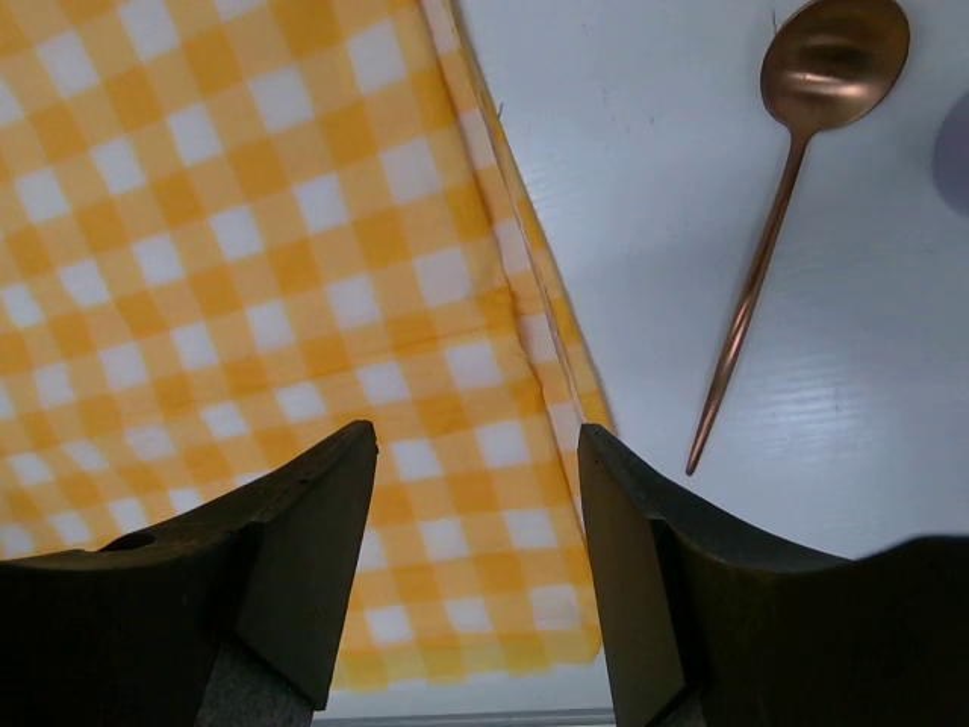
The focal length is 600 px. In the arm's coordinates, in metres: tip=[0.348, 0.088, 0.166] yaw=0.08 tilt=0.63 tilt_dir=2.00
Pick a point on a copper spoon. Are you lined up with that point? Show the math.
Copper spoon: at (836, 56)
Where the gripper would land, going straight down: (563, 314)
Offset right in the image ~ 0.103 m
Offset up in the image ~ 0.108 m
Image right, in the arm's axes = (cos(yaw), sin(yaw)) = (cos(0.08), sin(0.08)) = (0.997, 0.080)
Image up, in the arm's axes = (-sin(yaw), cos(yaw)) = (-0.080, 0.997)
Move = offset right * image right + offset up * image up = 0.103 * (0.997, 0.080) + 0.108 * (-0.080, 0.997) = (0.094, 0.116) m
Target = tip + move = (0.348, 0.088) + (0.094, 0.116) = (0.442, 0.204) m
Distance to move = sqrt(0.094**2 + 0.116**2) = 0.149 m
Lined up (within 0.02 m)? 0.149 >= 0.02, so no
